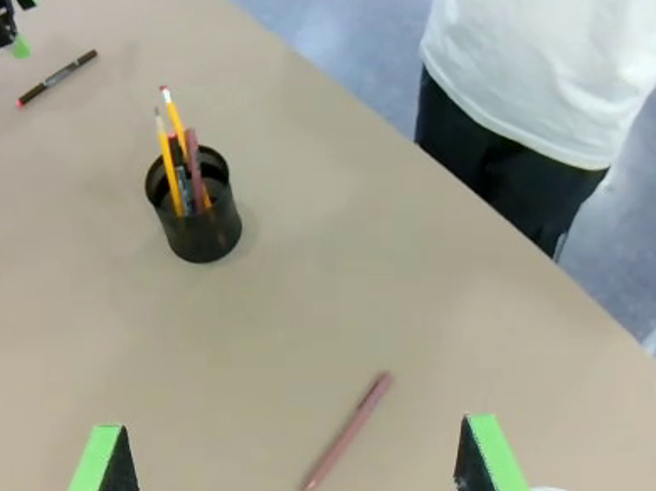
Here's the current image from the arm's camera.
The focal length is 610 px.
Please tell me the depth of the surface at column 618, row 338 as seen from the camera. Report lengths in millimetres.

~590 millimetres

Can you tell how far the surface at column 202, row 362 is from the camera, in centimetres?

~57.9 centimetres

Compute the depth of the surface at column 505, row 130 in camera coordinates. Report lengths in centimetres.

~84.0 centimetres

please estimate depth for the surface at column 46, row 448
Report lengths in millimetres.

~533 millimetres

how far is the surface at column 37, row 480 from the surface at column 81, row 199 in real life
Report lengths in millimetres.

~322 millimetres

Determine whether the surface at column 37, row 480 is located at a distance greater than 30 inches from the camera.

No

